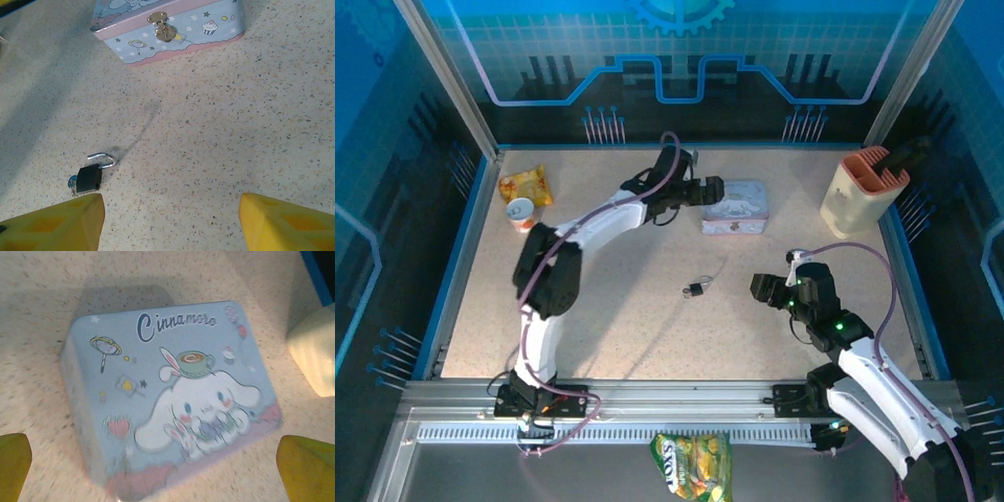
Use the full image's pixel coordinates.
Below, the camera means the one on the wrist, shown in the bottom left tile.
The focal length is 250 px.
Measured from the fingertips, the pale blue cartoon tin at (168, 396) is 0.091 m away.
